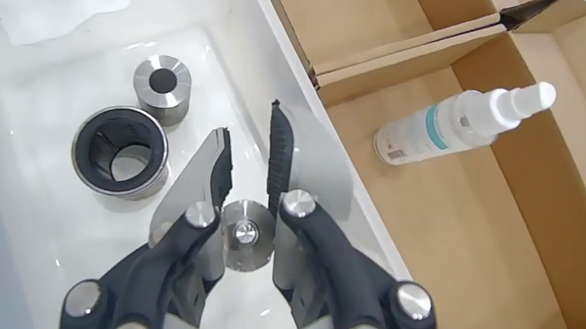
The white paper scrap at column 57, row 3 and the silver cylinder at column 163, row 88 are 8 centimeters apart.
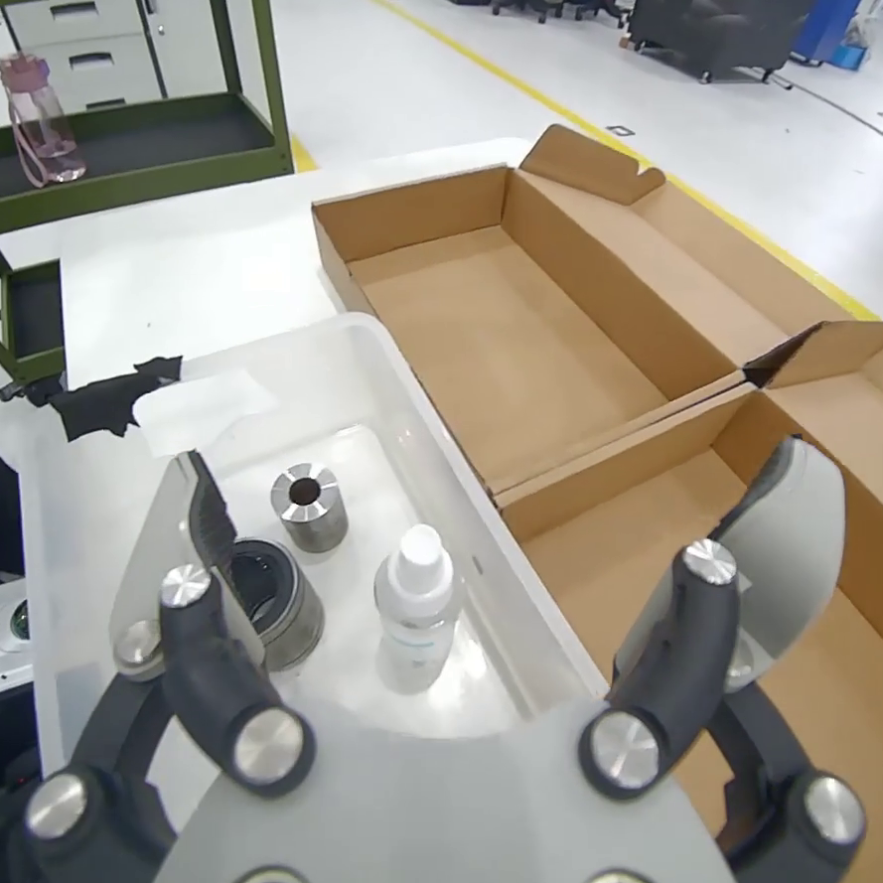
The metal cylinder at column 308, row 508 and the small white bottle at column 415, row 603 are 11 centimeters apart.
